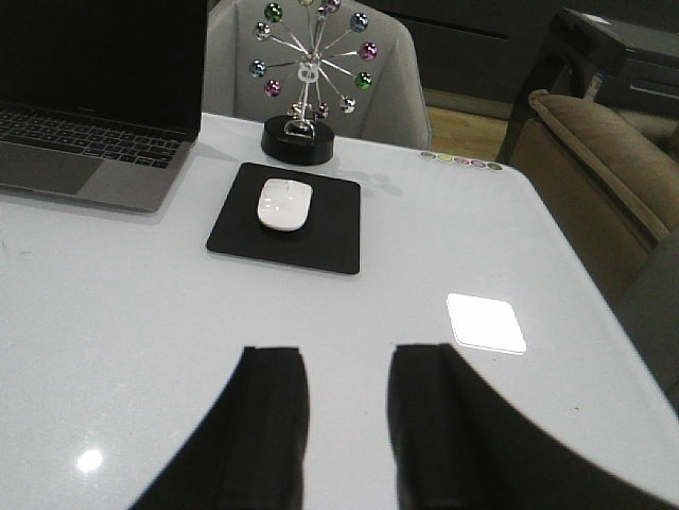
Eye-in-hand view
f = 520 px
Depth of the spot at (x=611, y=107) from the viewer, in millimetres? 1688 millimetres
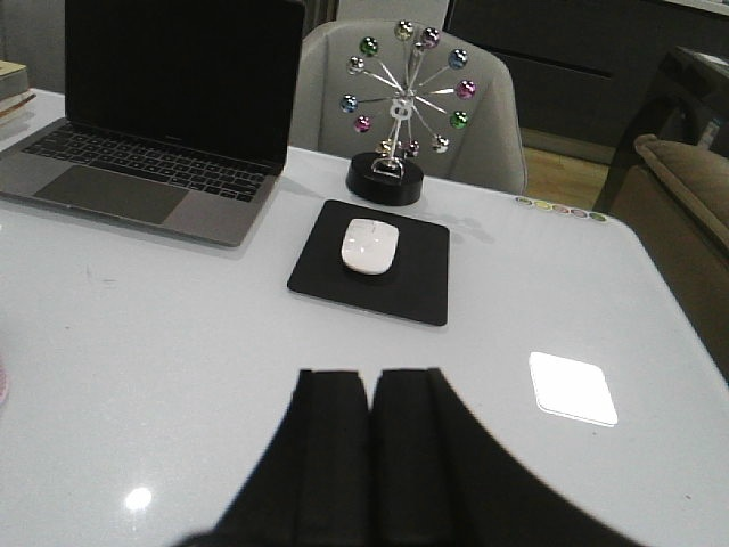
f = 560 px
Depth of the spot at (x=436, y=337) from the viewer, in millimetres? 539 millimetres
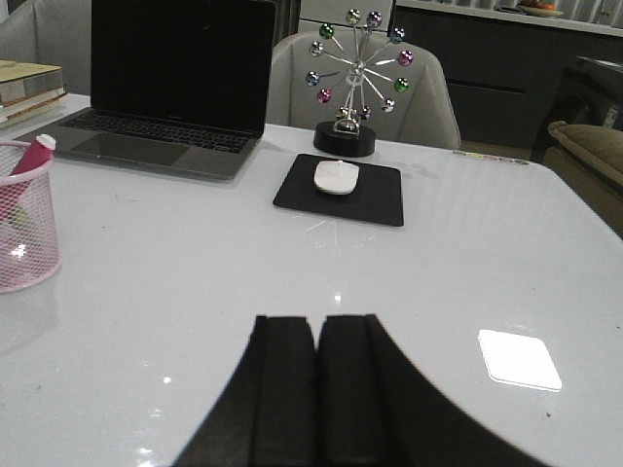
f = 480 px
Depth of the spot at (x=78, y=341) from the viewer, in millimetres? 353 millimetres
